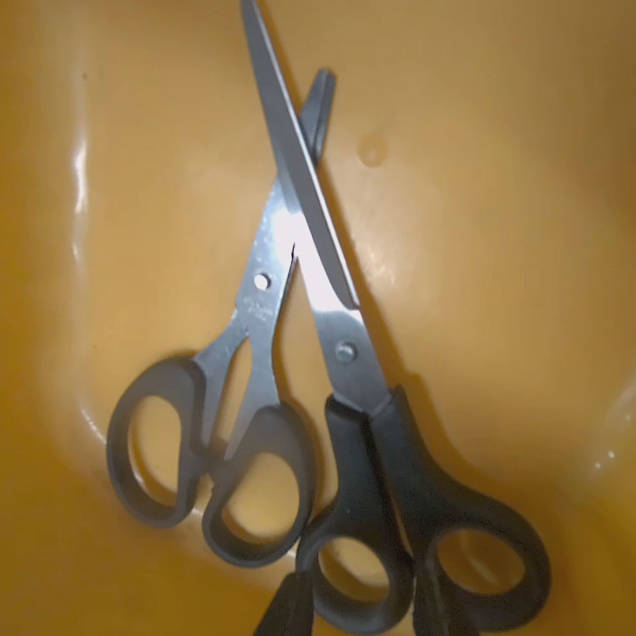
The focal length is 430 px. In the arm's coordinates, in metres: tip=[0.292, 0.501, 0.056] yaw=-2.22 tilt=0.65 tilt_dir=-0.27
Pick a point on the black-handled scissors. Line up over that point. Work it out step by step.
Black-handled scissors: pixel (185, 380)
Going straight down, the gripper lands at: (387, 555)
Offset right in the picture: about -0.053 m
Offset up in the picture: about 0.042 m
Picture right, in the arm's axes = (cos(yaw), sin(yaw)) = (cos(-2.22), sin(-2.22)) = (-0.605, -0.797)
Picture up, in the arm's axes = (-sin(yaw), cos(yaw)) = (0.797, -0.605)
Move = offset right * picture right + offset up * picture up = -0.053 * (-0.605, -0.797) + 0.042 * (0.797, -0.605) = (0.066, 0.017) m
Target = tip + move = (0.292, 0.501) + (0.066, 0.017) = (0.358, 0.518) m
Length of the move = sqrt(0.066^2 + 0.017^2) = 0.068 m
Lined up already (within 0.02 m)? 0.068 >= 0.02, so no
